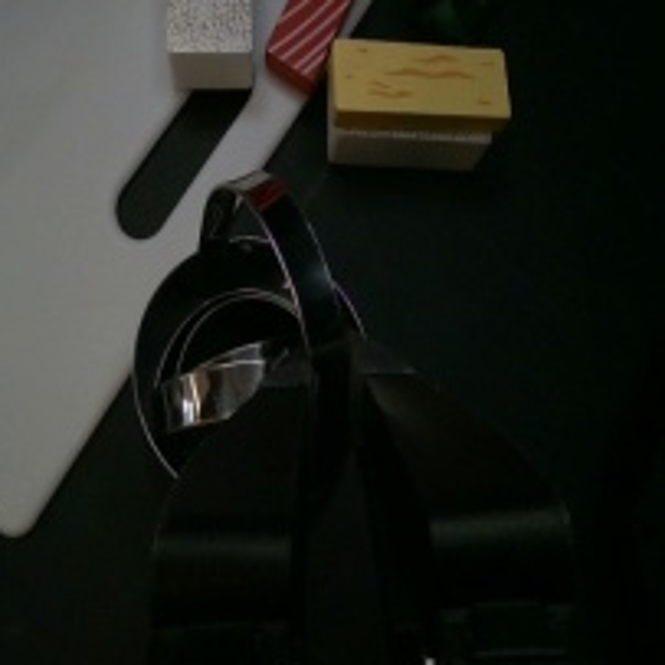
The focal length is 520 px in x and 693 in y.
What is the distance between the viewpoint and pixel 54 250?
0.22 m

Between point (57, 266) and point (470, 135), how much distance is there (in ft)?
0.63

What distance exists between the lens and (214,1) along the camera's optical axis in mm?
225

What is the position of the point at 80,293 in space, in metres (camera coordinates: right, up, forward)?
(-0.112, 0.013, 0.220)

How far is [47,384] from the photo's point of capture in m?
0.21

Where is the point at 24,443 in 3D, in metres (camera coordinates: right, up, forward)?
(-0.129, -0.035, 0.206)

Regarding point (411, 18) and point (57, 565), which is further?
point (411, 18)

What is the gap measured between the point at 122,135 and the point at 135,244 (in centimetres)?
4.2

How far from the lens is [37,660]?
0.644 feet

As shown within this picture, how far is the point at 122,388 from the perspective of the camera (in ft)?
0.71

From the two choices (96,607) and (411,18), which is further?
(411,18)

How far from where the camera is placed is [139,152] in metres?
0.23

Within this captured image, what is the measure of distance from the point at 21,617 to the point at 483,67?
0.858ft

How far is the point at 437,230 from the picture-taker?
0.823ft

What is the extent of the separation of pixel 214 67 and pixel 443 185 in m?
0.12

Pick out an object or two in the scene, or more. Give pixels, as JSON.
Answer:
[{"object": "smaller ring", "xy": [273, 306]}, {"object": "large cookie cutter", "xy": [201, 394]}]

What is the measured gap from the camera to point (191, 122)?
9.48 inches
